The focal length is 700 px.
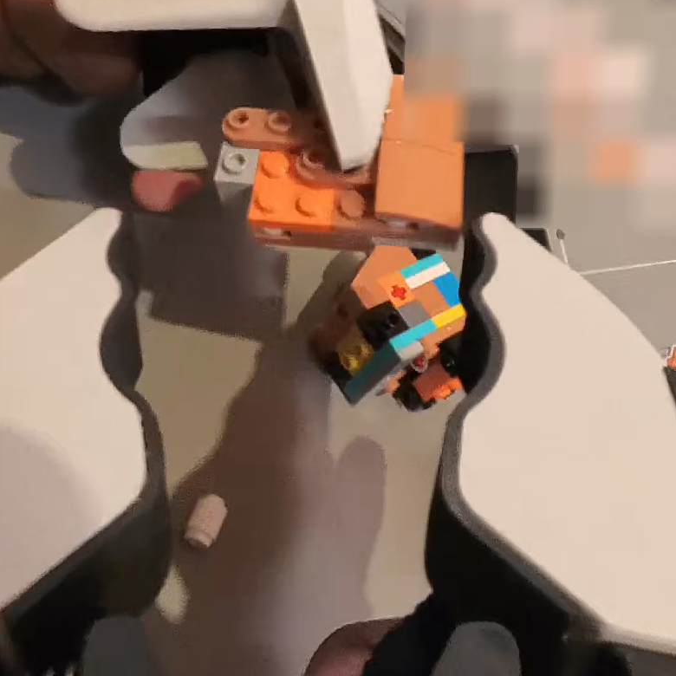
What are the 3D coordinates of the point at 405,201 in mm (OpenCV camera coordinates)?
(12, -26, 127)

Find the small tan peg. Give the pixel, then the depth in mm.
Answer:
(204, 522), 169 mm

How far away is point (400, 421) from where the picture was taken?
21.1 centimetres

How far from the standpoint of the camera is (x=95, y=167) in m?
0.208

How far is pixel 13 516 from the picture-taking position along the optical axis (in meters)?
0.071

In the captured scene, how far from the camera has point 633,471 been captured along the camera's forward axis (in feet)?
0.264

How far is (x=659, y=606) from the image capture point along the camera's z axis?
0.225ft

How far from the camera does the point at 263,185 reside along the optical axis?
133 mm

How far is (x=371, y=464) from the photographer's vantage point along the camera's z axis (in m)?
0.201

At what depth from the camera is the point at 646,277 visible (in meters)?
0.245
